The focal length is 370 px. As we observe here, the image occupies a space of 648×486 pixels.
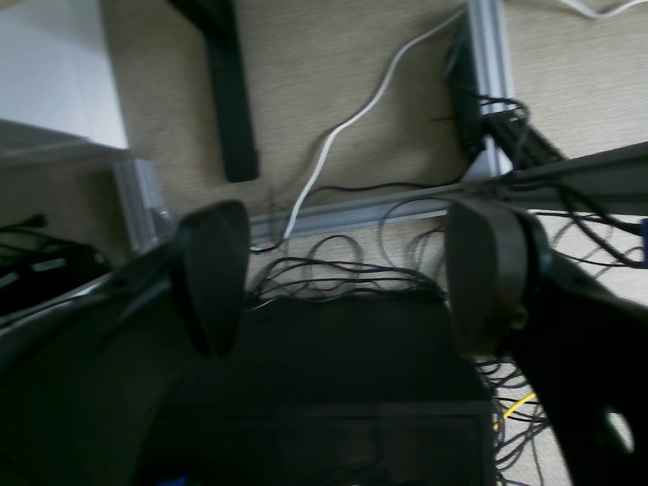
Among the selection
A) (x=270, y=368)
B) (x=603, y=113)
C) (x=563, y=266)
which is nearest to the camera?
(x=563, y=266)

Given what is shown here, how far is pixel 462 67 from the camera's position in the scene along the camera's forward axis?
0.758 m

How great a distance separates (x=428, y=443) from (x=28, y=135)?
0.927m

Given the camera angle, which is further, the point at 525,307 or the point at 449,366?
the point at 449,366

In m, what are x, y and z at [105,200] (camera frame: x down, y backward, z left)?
(-0.108, -0.981, 0.549)

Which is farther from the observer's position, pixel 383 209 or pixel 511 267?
pixel 383 209

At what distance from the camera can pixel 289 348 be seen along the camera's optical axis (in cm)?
56.5

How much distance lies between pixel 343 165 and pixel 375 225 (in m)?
0.160

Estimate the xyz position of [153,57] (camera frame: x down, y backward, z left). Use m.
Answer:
(-0.447, -0.926, 0.407)

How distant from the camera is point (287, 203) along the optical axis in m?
0.913

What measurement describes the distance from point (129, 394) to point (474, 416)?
14.79 inches

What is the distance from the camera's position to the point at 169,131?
94.0 cm

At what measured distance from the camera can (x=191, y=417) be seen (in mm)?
430

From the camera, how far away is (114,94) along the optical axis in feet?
3.091

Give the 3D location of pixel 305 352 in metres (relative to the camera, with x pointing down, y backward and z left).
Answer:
(0.161, -0.541, 0.026)

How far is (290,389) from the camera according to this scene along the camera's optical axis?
0.440 meters

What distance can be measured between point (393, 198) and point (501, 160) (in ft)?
0.790

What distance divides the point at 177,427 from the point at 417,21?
0.865m

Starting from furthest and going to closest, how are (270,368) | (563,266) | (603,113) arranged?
(603,113)
(270,368)
(563,266)

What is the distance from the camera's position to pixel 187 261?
0.085m

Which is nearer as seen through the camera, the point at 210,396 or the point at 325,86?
the point at 210,396

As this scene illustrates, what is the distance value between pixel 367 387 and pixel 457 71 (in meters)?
0.679

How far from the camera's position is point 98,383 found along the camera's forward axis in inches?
2.68
